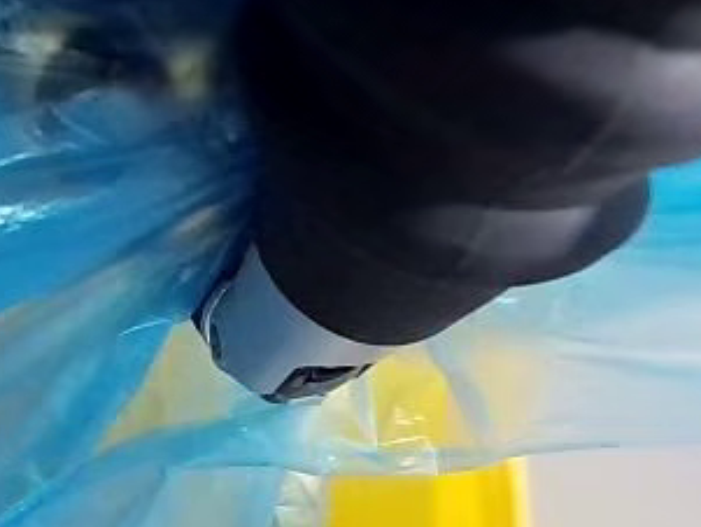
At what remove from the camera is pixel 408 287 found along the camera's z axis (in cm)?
8.9

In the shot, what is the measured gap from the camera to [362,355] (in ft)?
0.33

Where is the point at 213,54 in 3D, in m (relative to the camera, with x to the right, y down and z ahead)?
(-0.021, -0.031, 0.102)

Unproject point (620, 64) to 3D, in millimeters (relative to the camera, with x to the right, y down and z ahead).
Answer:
(22, -16, 59)

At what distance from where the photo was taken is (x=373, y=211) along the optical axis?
80 millimetres

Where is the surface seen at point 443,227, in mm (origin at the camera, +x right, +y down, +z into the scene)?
(10, -4, 78)

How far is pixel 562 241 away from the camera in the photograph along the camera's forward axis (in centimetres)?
8.2

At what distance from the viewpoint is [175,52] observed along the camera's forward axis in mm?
103

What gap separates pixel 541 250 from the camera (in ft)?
0.27

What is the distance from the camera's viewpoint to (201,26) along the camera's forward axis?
101 mm

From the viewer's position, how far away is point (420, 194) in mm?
76

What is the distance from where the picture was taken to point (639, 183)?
0.08 metres
